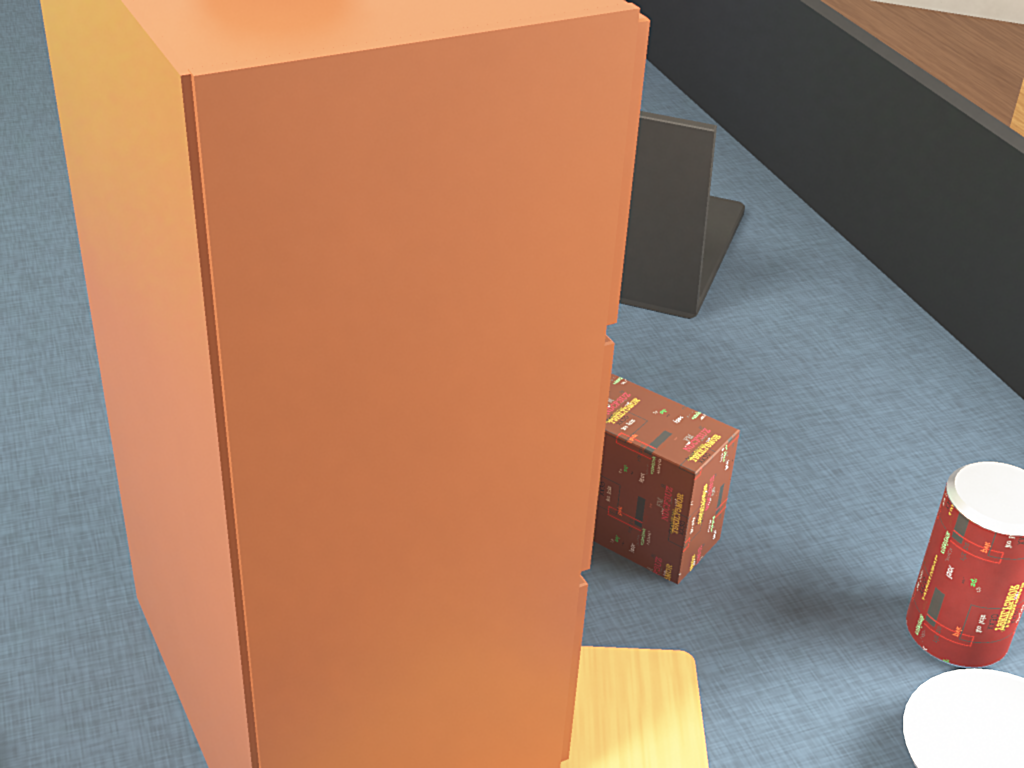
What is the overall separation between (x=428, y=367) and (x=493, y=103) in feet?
0.37

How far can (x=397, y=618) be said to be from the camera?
62.2cm

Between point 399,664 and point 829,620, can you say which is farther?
point 829,620

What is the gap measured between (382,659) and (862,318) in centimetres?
69.7

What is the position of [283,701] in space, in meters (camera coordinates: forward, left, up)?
(0.616, 0.104, -0.145)

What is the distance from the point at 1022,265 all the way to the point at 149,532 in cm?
71.4

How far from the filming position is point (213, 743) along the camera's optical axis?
2.386 feet

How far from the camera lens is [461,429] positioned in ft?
1.89

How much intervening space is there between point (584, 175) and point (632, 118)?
0.105 ft

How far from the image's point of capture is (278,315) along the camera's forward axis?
49.8cm

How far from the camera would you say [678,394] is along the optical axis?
1.09m

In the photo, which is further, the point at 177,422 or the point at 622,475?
the point at 622,475

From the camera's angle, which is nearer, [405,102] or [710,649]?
[405,102]

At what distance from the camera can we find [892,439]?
3.447 ft

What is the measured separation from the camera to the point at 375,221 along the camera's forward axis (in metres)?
0.50

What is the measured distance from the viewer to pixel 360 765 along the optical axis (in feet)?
2.19

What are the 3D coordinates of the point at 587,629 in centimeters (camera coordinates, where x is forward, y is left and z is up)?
(87.1, -4.9, -15.9)
